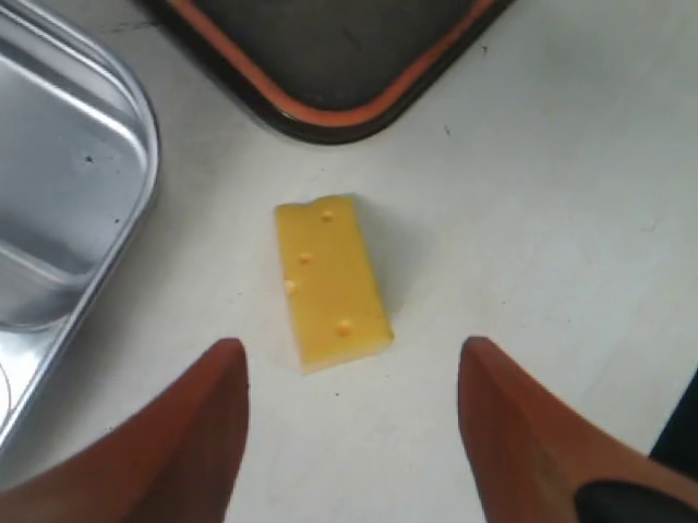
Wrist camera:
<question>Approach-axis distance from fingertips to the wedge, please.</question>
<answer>7.3 cm</answer>
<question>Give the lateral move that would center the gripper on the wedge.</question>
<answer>0.8 cm to the left</answer>
